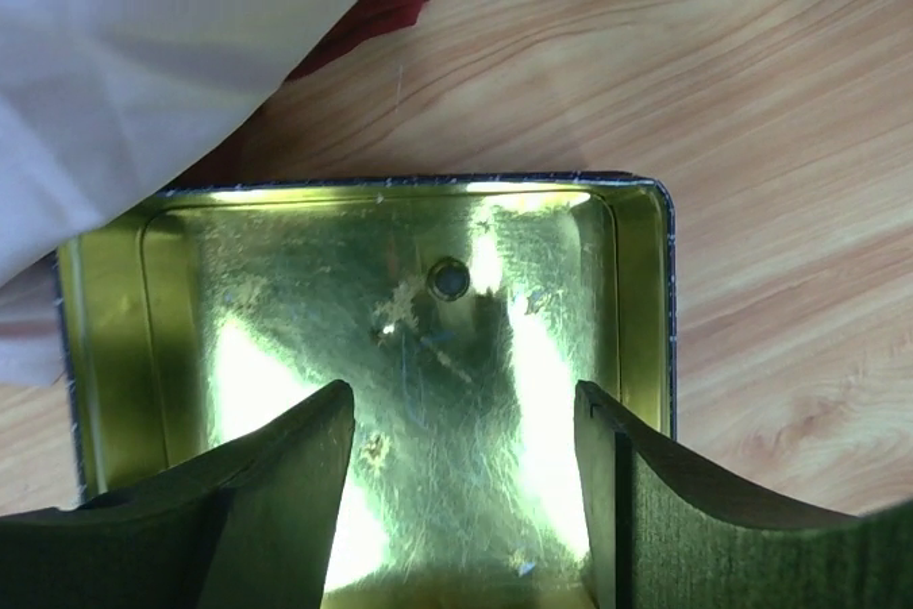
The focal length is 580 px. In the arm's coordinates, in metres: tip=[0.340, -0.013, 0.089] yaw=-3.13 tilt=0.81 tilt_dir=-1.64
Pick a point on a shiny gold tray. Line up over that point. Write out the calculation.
Shiny gold tray: pixel (465, 293)
Spot straight below the gripper: (457, 362)
Gap right in the picture ≈ 0.003 m
Gap up in the picture ≈ 0.025 m
Picture right, in the arm's axes = (cos(yaw), sin(yaw)) = (cos(-3.13), sin(-3.13)) = (-1.000, -0.012)
Picture up, in the arm's axes = (-sin(yaw), cos(yaw)) = (0.012, -1.000)
Move = gap right × picture right + gap up × picture up = 0.003 × (-1.000, -0.012) + 0.025 × (0.012, -1.000) = (-0.003, -0.025) m
New position = tip + move = (0.340, -0.013) + (-0.003, -0.025) = (0.337, -0.038) m
Distance to move = √((-0.003)² + (-0.025)²) = 0.025 m
Lined up before moving (within 0.02 m)? 0.025 ≥ 0.02, so no
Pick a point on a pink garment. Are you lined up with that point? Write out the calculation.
Pink garment: pixel (84, 95)
Spot straight below the gripper: (457, 362)
Gap right in the picture ≈ -0.067 m
Gap up in the picture ≈ 0.062 m
Picture right, in the arm's axes = (cos(yaw), sin(yaw)) = (cos(-3.13), sin(-3.13)) = (-1.000, -0.012)
Picture up, in the arm's axes = (-sin(yaw), cos(yaw)) = (0.012, -1.000)
Move = gap right × picture right + gap up × picture up = -0.067 × (-1.000, -0.012) + 0.062 × (0.012, -1.000) = (0.068, -0.061) m
New position = tip + move = (0.340, -0.013) + (0.068, -0.061) = (0.408, -0.074) m
Distance to move = √(0.068² + (-0.061)²) = 0.091 m
Lined up (within 0.02 m)? 0.091 ≥ 0.02, so no
